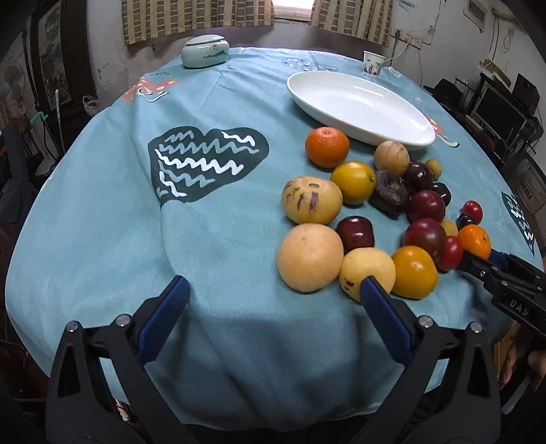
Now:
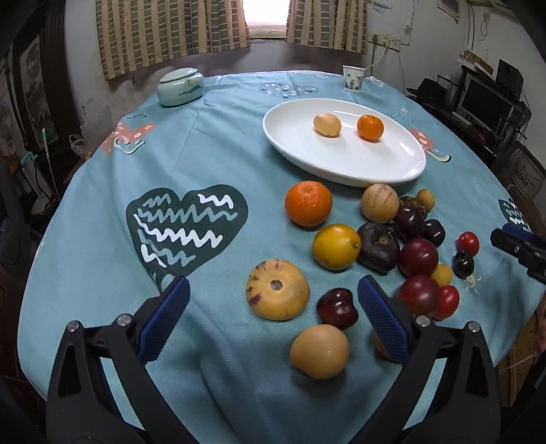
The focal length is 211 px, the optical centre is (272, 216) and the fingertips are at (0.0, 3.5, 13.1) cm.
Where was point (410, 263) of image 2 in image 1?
[418, 211]
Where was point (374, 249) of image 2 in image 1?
[387, 190]
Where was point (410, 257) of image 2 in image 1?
[419, 204]
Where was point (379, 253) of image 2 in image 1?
[391, 194]
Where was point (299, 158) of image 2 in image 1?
[320, 110]
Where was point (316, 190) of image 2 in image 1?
[336, 133]
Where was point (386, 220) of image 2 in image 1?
[396, 173]
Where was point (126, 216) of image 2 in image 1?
[148, 150]
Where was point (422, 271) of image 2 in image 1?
[430, 216]
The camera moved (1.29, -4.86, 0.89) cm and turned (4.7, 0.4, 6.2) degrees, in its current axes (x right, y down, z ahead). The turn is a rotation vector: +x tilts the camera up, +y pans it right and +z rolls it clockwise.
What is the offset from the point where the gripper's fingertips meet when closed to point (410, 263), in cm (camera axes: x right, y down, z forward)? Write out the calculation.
Same point in image 1: (418, 211)
Lens distortion: too large to triangulate
Estimated depth ~ 15.0 cm
Right of the camera ~ 11.8 cm
Down from the camera ~ 4.1 cm
From the fingertips = (right, down, depth) - fingertips = (11.8, 4.1, 15.0) - (0.0, 3.5, 13.1) = (11.8, 0.6, 1.9) cm
Between the fingers? no
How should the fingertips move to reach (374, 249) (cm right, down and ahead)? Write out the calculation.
Same point in image 1: (387, 190)
Lens distortion: too large to triangulate
Estimated depth ~ 16.4 cm
Right of the camera ~ 8.7 cm
Down from the camera ~ 2.8 cm
From the fingertips = (right, down, depth) - fingertips = (8.7, 2.8, 16.4) - (0.0, 3.5, 13.1) = (8.7, -0.7, 3.3) cm
Between the fingers? no
